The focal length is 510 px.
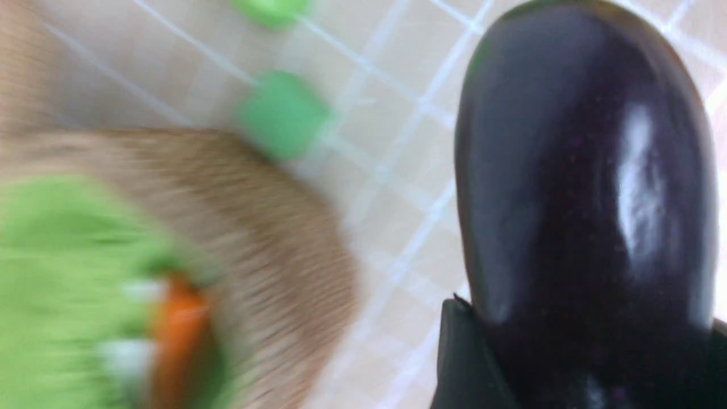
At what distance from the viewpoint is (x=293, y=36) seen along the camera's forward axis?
0.311 meters

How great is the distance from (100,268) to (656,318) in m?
0.323

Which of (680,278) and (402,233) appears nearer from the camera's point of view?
(680,278)

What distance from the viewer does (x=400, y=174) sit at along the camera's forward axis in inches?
12.22

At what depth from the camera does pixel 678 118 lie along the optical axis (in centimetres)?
7.8

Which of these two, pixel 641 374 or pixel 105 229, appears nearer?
pixel 641 374

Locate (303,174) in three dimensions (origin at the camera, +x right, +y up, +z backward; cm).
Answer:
(-4.1, 2.3, -32.9)

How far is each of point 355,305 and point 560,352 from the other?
22.5cm

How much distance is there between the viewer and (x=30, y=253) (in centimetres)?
26.6

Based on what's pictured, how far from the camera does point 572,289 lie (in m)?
0.082

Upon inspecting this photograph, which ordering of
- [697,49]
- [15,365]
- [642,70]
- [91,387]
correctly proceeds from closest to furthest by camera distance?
[642,70]
[697,49]
[15,365]
[91,387]

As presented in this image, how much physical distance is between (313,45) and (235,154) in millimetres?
85

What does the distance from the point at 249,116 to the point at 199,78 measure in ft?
0.214

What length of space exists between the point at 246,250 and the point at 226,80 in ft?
0.524

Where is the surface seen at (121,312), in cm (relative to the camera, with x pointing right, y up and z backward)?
(-16.8, -7.0, -35.3)

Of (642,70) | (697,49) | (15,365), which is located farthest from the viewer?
(15,365)

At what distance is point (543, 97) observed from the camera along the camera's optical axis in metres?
0.079

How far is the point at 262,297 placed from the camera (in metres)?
0.215

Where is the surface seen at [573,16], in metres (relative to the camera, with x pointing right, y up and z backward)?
(0.033, 0.031, -0.082)

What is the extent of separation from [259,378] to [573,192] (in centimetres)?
18.1

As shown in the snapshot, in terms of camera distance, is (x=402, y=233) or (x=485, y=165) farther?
(x=402, y=233)

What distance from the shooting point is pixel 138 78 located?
349mm

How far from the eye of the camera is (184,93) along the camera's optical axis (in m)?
0.341
